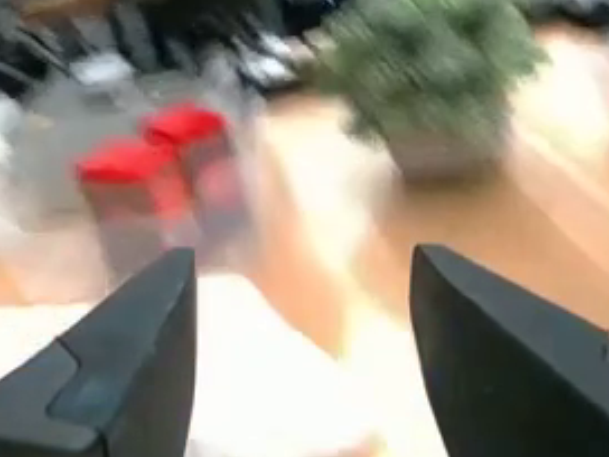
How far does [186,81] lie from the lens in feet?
2.11

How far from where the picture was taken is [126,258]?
0.47m

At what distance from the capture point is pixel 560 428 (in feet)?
0.23

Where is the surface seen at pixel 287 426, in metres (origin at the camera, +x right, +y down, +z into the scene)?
(-0.008, 0.081, 0.307)

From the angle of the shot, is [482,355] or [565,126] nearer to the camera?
[482,355]

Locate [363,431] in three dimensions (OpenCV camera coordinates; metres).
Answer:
(0.024, 0.086, 0.325)

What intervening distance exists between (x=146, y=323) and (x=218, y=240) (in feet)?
1.32

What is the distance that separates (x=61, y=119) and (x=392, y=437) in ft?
1.55

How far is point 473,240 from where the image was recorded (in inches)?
17.09

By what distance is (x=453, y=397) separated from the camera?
94 mm

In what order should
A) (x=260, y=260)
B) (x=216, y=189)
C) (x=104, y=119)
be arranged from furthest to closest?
(x=104, y=119) → (x=216, y=189) → (x=260, y=260)

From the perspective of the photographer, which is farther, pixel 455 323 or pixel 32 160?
pixel 32 160

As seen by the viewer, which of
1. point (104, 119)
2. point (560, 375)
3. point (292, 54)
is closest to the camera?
point (560, 375)

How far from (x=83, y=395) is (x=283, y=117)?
618 millimetres

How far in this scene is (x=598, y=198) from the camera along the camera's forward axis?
445mm

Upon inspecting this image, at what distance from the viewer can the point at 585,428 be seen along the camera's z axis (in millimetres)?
66

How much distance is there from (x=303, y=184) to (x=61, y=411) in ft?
1.58

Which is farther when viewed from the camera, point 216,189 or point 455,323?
point 216,189

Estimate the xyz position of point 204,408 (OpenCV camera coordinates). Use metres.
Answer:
(-0.039, 0.069, 0.286)

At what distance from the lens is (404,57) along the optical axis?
1.639ft

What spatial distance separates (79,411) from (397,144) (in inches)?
18.34

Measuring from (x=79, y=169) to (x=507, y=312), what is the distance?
17.54 inches

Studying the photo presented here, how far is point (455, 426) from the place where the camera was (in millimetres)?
94
